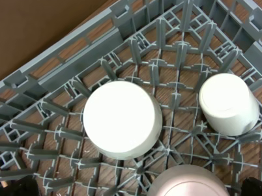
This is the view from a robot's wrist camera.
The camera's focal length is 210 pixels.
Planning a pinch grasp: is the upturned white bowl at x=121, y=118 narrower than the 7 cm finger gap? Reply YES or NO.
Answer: NO
